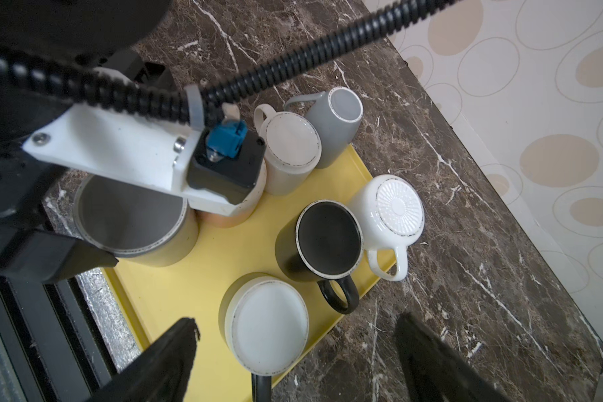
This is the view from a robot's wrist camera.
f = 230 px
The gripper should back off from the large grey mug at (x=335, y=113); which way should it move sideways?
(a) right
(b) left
b

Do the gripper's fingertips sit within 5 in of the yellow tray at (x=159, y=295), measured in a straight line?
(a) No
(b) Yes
a

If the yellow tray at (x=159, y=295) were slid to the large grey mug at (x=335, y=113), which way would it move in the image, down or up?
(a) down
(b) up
b

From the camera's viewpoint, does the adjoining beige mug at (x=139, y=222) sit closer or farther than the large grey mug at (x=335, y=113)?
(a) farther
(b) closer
b

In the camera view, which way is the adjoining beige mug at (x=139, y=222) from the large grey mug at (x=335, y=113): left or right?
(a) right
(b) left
b

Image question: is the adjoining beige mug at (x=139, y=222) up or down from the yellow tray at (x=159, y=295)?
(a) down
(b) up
b

